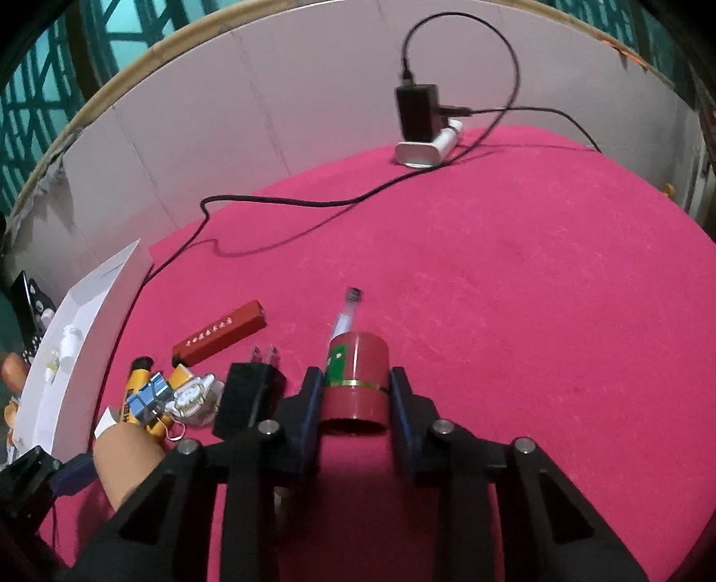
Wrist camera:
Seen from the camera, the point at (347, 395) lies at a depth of 10cm.
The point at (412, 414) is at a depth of 9cm.
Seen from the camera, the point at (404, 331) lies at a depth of 15cm.
